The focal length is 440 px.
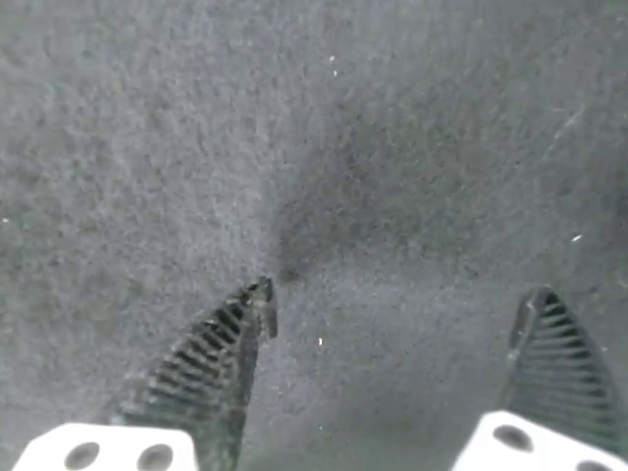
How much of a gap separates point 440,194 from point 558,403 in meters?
0.058

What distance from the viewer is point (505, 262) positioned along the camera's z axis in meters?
0.130

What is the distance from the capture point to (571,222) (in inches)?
4.92

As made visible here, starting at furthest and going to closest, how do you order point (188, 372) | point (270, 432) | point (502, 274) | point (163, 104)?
point (270, 432), point (502, 274), point (163, 104), point (188, 372)

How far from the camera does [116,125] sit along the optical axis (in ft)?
0.368

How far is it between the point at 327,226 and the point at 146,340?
0.067 meters

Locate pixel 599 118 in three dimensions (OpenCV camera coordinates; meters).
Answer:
(0.074, -0.028, 0.114)

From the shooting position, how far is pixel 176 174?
0.117 meters

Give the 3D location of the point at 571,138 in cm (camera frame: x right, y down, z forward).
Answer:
(6.8, -2.3, 11.5)

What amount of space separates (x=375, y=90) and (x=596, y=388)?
0.256ft

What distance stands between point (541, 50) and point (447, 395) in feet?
0.354

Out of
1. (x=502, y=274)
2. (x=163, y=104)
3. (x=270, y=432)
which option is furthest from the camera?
(x=270, y=432)

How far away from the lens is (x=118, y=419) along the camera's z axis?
0.080 meters

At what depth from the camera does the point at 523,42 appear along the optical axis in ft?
0.348

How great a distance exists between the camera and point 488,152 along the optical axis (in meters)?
0.116

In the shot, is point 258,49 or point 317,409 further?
point 317,409

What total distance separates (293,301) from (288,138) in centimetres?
4.9

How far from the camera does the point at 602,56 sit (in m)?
0.108

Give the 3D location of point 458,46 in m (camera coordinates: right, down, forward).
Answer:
(0.035, -0.043, 0.106)

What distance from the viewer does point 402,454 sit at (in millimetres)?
161

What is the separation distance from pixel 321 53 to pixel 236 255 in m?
0.059

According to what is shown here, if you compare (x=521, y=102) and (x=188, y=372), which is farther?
(x=521, y=102)
